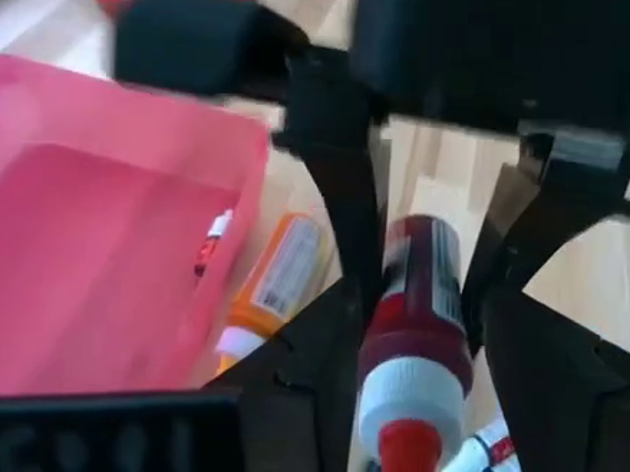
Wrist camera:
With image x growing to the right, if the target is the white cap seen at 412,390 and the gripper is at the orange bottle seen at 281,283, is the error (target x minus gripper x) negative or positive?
Positive
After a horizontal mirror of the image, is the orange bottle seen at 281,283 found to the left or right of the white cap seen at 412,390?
Right
